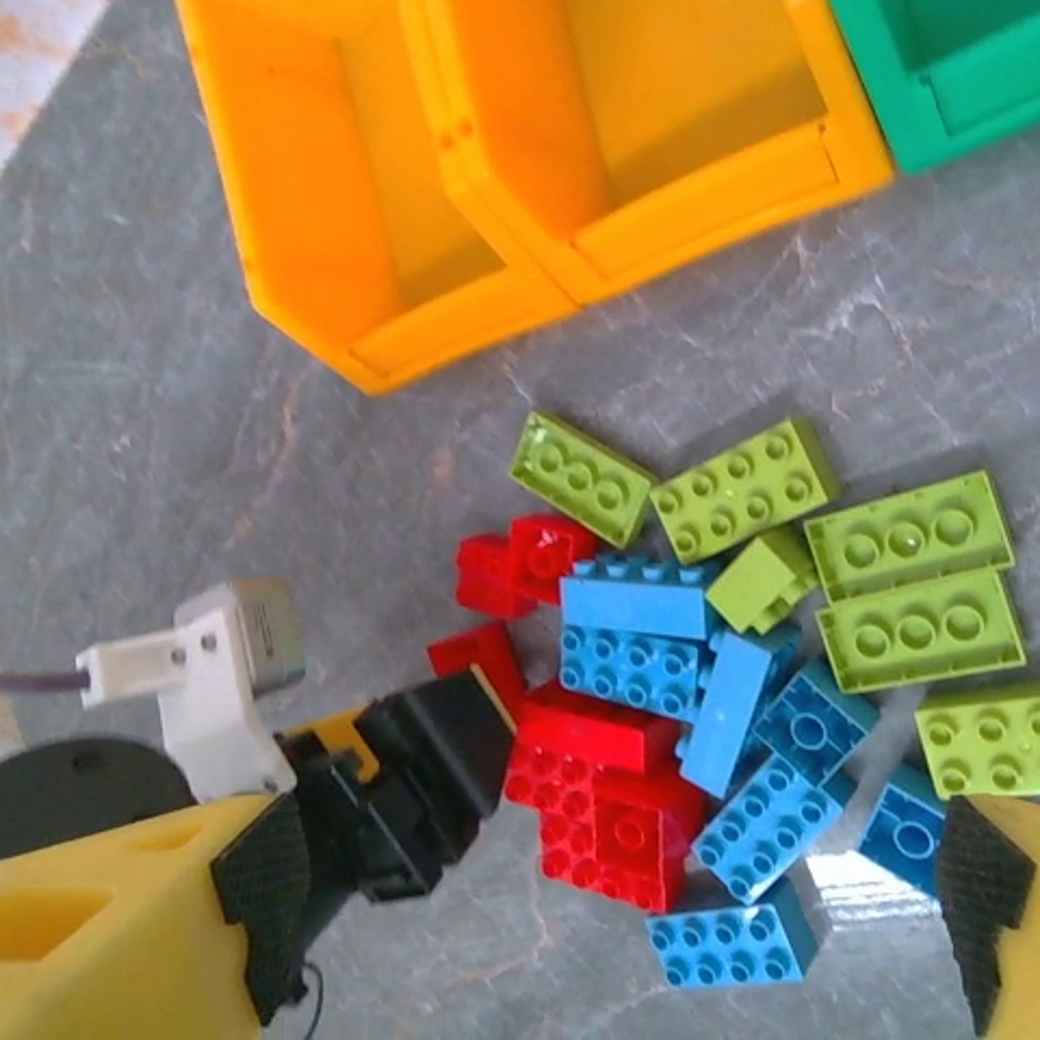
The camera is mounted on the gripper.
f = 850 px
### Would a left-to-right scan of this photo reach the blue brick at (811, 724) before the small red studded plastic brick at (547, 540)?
No.

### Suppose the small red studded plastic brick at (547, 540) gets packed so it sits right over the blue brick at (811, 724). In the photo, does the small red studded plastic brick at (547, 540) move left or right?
Right.

